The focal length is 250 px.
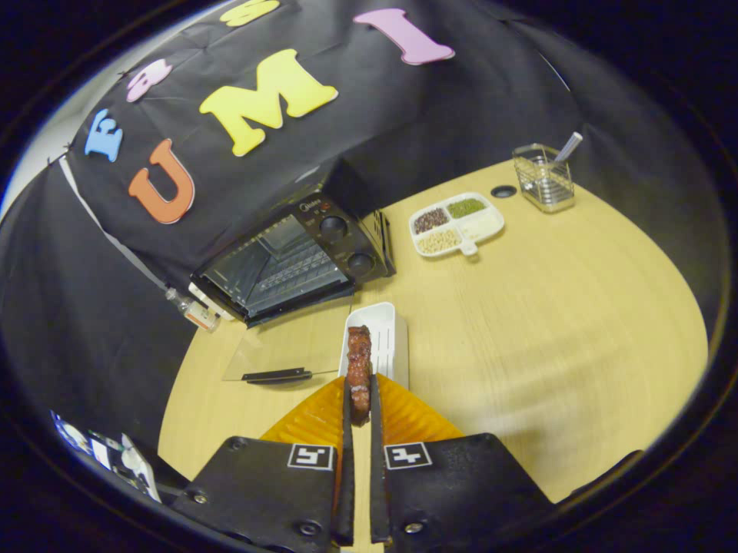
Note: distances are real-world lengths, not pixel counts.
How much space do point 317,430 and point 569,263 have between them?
14.27 inches

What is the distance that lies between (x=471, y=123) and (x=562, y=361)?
68.4 centimetres

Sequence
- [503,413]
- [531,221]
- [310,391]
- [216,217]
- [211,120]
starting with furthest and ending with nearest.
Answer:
1. [216,217]
2. [211,120]
3. [531,221]
4. [310,391]
5. [503,413]

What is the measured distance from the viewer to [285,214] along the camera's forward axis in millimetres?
311

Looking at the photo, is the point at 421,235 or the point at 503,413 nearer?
the point at 503,413

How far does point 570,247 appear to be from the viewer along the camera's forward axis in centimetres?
27.4

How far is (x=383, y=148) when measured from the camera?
580mm

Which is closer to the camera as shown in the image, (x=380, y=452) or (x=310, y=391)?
(x=380, y=452)

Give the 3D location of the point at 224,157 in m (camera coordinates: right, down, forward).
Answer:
(-0.432, -0.414, 0.564)

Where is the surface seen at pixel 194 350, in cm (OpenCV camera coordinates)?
(-54.5, 26.5, 59.5)

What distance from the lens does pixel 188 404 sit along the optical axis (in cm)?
40.6

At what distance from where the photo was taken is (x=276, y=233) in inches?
23.15

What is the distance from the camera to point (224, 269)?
451 millimetres

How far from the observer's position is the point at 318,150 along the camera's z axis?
581mm

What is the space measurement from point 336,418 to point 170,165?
0.933 m

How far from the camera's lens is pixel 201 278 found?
0.395 meters

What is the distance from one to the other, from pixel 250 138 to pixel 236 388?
2.381ft

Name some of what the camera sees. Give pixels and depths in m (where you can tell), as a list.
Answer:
- small bottle (195,311): 0.575 m
- white divided dish (482,224): 0.383 m
- black toaster oven (324,239): 0.328 m
- wire basket (543,184)
- wooden table (555,346): 0.201 m
- white rectangular tray (385,329)
